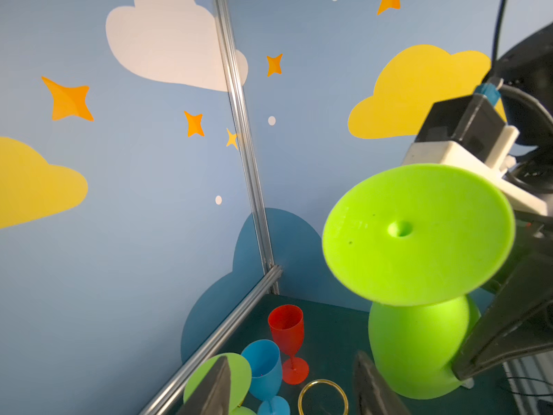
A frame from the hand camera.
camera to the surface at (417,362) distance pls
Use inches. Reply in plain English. 5.1 inches, roughly.
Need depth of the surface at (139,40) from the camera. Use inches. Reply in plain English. The camera is 20.3 inches from the surface at (139,40).
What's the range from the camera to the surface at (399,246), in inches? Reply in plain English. 3.9 inches.
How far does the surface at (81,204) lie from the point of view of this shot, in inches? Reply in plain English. Roughly 16.4 inches.
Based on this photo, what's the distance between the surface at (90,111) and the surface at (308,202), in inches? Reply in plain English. Estimated: 21.7 inches.
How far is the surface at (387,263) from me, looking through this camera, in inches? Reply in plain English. The surface at (387,263) sits about 3.7 inches away.
